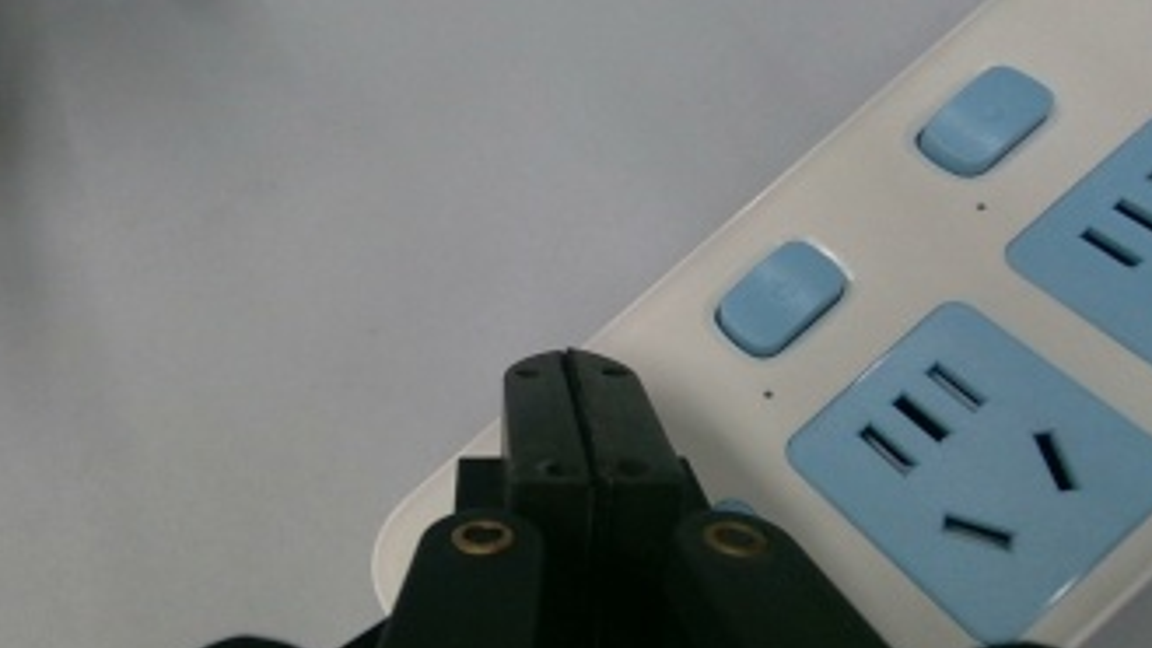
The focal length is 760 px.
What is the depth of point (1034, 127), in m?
0.112
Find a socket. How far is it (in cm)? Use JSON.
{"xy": [982, 474], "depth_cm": 9.7}
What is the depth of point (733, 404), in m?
0.109
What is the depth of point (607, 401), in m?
0.086
